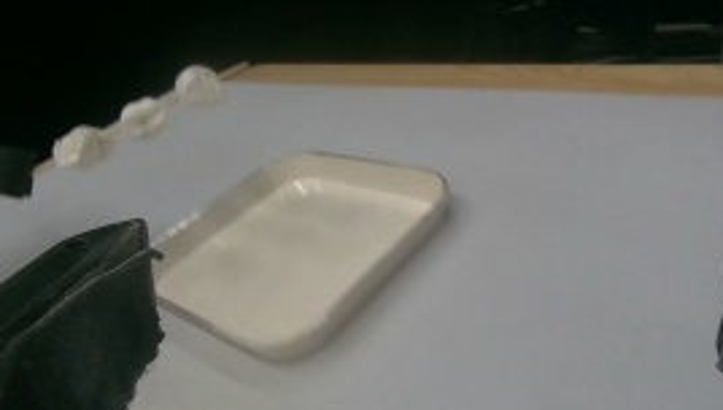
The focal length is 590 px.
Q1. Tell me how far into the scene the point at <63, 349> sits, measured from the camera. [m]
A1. 0.07 m

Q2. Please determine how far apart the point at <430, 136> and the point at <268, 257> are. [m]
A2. 0.15 m

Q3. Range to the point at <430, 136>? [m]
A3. 0.42 m

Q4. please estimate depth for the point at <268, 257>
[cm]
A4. 34 cm

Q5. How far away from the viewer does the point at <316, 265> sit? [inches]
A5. 13 in

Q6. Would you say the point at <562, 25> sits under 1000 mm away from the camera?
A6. No

